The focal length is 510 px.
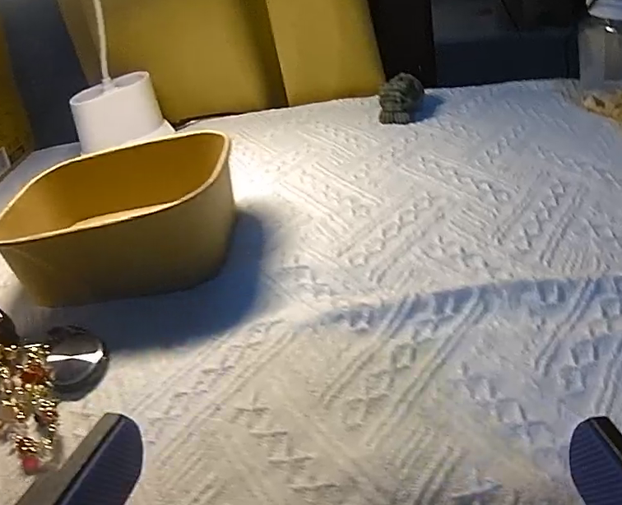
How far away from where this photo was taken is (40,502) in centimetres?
7.1

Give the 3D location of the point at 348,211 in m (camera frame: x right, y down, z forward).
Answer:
(0.024, -0.026, 0.327)

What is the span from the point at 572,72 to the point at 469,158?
0.280 metres

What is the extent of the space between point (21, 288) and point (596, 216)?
1.292 ft

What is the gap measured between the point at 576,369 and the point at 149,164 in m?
0.309

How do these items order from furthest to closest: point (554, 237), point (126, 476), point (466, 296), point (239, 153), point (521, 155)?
point (239, 153), point (521, 155), point (554, 237), point (466, 296), point (126, 476)

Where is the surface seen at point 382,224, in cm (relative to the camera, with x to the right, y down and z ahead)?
(4.4, -1.7, 30.7)

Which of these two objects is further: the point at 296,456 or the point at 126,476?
the point at 296,456

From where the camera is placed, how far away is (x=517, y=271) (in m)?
0.247

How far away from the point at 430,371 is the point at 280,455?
0.238 feet

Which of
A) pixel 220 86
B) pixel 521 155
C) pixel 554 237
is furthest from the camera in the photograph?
pixel 220 86

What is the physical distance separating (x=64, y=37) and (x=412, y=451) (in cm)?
61.6

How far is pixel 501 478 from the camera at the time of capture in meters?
0.158

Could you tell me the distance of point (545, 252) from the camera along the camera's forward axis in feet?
0.841

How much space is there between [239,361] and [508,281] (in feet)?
0.450

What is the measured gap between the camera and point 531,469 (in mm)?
158

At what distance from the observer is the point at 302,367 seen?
22.4cm

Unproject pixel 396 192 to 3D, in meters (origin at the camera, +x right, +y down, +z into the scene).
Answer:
(0.057, -0.040, 0.336)

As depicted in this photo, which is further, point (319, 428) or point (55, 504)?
point (319, 428)

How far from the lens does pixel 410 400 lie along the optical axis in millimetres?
196

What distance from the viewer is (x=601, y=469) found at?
0.083 m

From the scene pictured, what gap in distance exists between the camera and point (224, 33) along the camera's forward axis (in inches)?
19.71

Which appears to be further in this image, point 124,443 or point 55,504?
point 124,443
